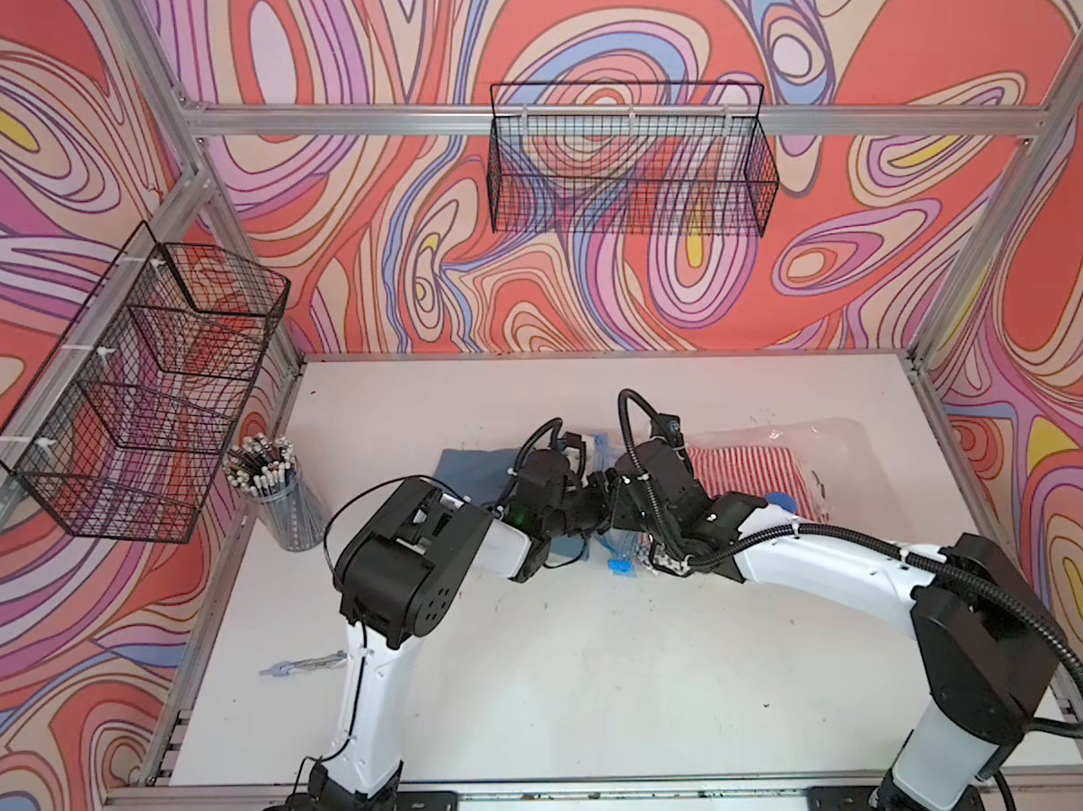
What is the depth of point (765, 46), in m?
0.87
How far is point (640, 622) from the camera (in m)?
0.91
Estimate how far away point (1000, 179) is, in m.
1.00
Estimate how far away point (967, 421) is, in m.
1.14
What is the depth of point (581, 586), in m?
0.94
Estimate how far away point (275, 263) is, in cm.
110.5
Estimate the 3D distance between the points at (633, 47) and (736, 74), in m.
0.15
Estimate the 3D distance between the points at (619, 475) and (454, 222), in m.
0.58
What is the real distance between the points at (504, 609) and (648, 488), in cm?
34.9
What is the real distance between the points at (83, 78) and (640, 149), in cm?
69.4
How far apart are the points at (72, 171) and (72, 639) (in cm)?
51.9
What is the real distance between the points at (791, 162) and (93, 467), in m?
1.00
